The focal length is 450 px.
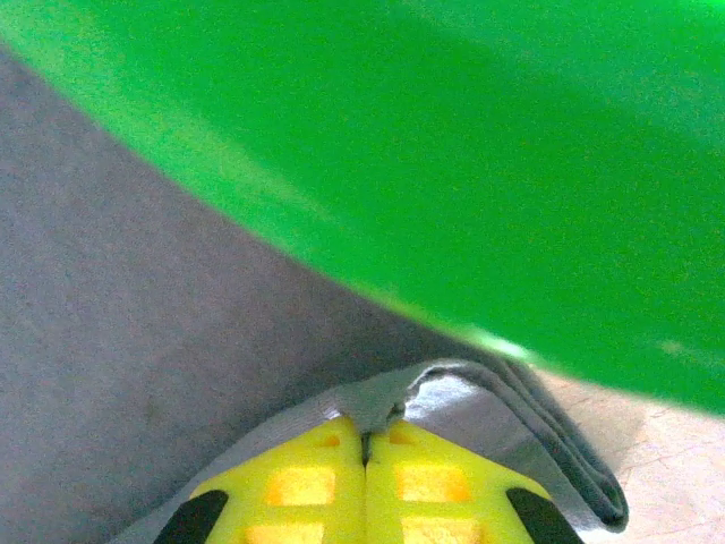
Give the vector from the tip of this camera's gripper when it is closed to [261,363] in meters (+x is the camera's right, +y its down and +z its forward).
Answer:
(-0.034, -0.005, 0.056)

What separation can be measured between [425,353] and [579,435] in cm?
5.6

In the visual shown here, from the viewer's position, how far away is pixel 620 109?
3.94 inches

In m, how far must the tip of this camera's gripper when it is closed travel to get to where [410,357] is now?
0.048

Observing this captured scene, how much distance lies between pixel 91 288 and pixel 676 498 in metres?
0.204

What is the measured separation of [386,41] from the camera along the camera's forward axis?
0.333ft

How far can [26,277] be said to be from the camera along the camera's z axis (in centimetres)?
15.1

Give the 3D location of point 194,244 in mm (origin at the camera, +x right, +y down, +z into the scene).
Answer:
(-49, -9, 134)

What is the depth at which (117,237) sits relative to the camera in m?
0.138

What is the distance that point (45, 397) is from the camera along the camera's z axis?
174mm

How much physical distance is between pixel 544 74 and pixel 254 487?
10.2 cm

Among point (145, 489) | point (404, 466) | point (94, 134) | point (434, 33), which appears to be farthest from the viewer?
point (145, 489)

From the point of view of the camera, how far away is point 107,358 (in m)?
0.160

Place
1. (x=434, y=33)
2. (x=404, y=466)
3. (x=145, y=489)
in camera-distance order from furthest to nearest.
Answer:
(x=145, y=489) → (x=434, y=33) → (x=404, y=466)

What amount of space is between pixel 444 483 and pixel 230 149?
9.1cm

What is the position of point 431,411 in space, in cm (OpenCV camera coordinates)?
(2.3, 4.4, 14.0)

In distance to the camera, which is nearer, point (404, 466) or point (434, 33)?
point (404, 466)

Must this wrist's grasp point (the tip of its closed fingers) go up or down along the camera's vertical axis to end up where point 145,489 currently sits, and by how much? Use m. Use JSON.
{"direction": "down", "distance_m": 0.057}

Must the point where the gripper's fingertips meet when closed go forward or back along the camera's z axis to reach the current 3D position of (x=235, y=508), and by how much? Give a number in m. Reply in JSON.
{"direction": "back", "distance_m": 0.034}

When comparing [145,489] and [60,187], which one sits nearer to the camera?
[60,187]

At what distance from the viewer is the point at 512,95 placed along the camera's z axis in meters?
0.103

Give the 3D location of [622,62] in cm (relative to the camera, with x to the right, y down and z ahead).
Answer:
(5.8, -4.6, 9.7)

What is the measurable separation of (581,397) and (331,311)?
80mm

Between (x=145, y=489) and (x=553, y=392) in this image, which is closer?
(x=553, y=392)

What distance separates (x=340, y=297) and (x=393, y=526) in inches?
3.27

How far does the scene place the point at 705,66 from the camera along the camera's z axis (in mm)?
95

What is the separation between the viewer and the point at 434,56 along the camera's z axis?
0.101m
